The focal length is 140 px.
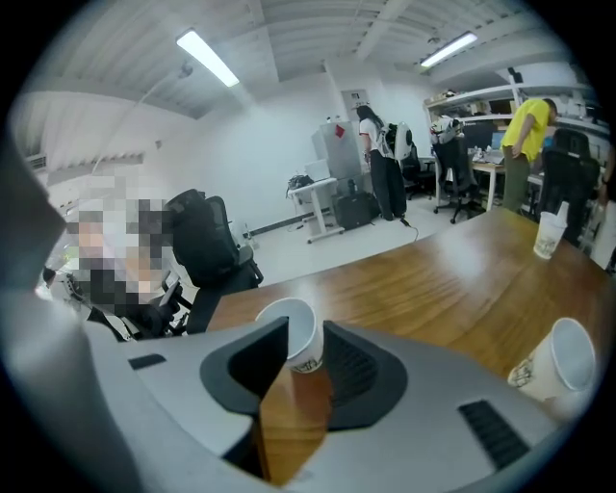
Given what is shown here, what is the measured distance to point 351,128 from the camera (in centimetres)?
176.6

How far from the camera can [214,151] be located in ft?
7.20

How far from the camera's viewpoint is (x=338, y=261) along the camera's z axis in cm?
153.4

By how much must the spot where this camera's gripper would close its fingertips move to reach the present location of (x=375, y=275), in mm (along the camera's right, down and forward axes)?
(144, 10, 165)

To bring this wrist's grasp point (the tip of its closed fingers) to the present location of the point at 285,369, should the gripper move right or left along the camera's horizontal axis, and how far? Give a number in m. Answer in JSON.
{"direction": "left", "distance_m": 0.025}

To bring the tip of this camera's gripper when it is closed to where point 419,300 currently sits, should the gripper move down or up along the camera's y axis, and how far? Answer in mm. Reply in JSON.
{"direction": "down", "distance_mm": 38}

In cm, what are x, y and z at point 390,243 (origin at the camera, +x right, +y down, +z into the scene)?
(93.5, -1.7, 150.7)

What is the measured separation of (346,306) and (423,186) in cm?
358.9

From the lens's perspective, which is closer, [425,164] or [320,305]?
[320,305]

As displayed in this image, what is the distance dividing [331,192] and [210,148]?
2447 mm

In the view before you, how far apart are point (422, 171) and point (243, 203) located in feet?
11.96

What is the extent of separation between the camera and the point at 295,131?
215.2 centimetres

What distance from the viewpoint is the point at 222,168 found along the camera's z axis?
7.711 ft

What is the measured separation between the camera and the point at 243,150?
2248mm

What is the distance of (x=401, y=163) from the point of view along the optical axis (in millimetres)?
2308

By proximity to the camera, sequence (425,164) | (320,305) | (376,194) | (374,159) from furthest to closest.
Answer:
(425,164), (376,194), (374,159), (320,305)

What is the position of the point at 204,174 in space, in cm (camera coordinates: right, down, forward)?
(-203.9, -138.7, 235.9)

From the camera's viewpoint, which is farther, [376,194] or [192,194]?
[376,194]

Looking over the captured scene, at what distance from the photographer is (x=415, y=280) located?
0.23 metres

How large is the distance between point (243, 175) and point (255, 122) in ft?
3.28

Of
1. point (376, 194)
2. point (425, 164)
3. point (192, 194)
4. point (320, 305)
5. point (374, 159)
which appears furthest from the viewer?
point (425, 164)

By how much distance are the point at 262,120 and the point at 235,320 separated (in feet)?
9.86

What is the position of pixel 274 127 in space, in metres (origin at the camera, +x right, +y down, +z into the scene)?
(-0.571, -2.051, 2.104)

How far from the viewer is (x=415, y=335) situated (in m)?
0.15

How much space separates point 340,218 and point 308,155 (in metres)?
1.33

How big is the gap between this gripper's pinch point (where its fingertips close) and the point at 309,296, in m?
0.18

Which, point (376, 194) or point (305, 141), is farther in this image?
point (305, 141)
